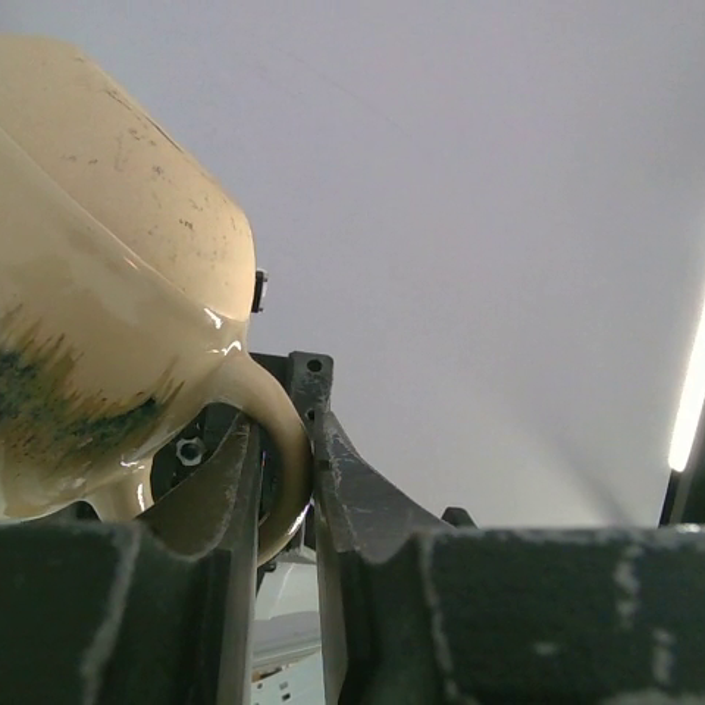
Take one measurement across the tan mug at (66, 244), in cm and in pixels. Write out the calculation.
Physical size ~ 8.9 cm
Edge pixels: (66, 44), (66, 504)
Size in the image = 504 - 44 = 460 px
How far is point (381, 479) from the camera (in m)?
0.10
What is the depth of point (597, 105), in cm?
67.7
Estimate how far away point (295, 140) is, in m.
0.62
